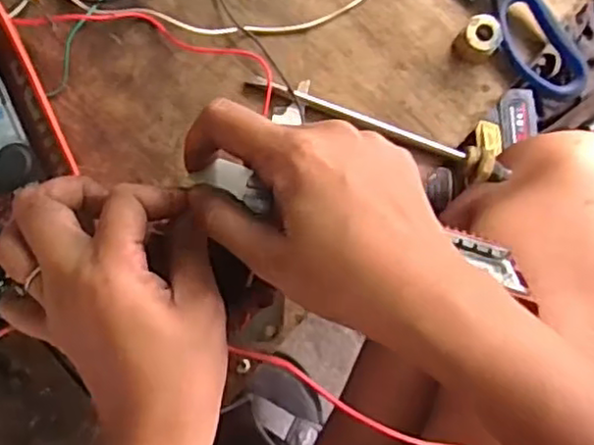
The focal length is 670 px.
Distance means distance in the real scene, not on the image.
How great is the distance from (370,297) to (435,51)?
190mm

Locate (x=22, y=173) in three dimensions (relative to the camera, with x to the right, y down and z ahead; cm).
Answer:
(-14.1, -2.6, 33.2)

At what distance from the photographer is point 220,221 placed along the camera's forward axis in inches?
11.19

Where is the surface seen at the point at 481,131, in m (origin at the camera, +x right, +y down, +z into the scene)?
(0.155, -0.078, 0.573)

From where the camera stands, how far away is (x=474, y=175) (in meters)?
0.382

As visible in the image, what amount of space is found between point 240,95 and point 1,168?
0.138m

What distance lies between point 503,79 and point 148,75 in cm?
20.8

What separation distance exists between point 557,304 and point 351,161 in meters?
0.182

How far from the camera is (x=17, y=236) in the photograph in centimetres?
29.3

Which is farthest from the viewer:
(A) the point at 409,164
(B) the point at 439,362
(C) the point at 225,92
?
(C) the point at 225,92

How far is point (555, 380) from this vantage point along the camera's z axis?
0.852 ft

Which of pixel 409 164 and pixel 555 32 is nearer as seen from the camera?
pixel 409 164

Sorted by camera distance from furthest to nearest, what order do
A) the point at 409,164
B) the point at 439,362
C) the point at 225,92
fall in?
the point at 225,92 → the point at 409,164 → the point at 439,362

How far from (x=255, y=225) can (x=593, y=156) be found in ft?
0.794

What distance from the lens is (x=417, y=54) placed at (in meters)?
0.394

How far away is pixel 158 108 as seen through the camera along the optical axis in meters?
0.381

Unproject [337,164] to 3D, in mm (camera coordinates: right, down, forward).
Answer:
(16, -25, 274)

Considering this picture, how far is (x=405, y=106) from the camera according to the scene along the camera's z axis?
0.391 meters

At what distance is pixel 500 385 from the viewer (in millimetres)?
260

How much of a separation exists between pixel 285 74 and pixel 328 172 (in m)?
0.131

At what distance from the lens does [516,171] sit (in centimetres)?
42.5

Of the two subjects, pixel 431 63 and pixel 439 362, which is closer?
pixel 439 362
